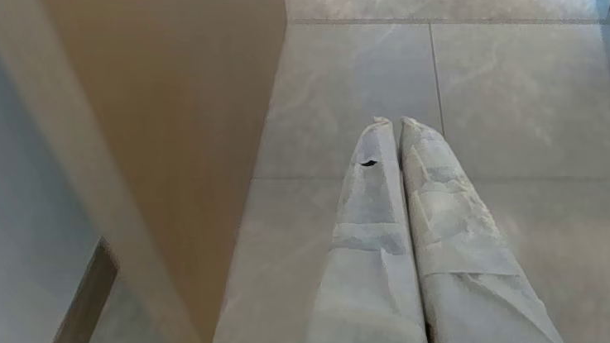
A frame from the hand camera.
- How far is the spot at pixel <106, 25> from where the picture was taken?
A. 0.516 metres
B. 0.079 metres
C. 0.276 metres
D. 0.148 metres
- A. 0.516 metres
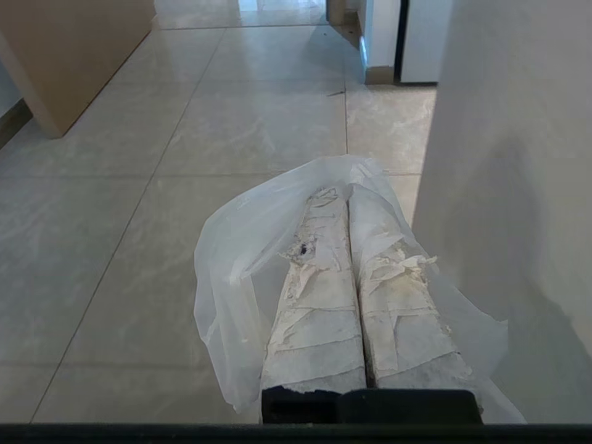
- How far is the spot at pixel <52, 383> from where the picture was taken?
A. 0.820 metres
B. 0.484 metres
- A. 0.820 metres
